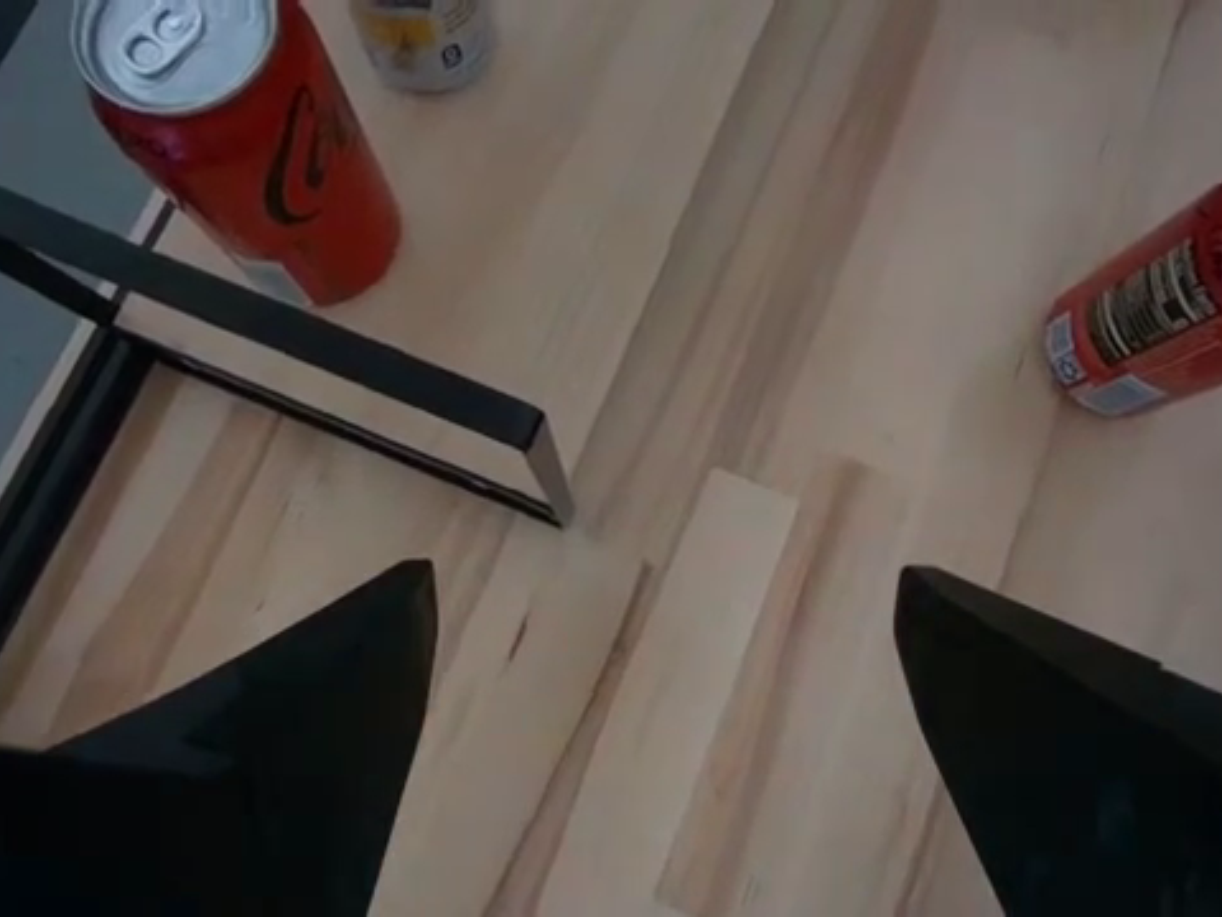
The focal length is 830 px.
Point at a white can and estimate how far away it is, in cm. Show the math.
Location: (418, 64)
Edges: (365, 45), (492, 45)
Span in pixels = 492 - 365 = 127 px
Actual span ≈ 5.0 cm
Depth = focal length × actual span / span in pixels = 830 × 5.0 / 127 = 32.7 cm
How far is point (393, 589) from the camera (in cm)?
9.4
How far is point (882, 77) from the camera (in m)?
0.40
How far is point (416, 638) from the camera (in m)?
0.09
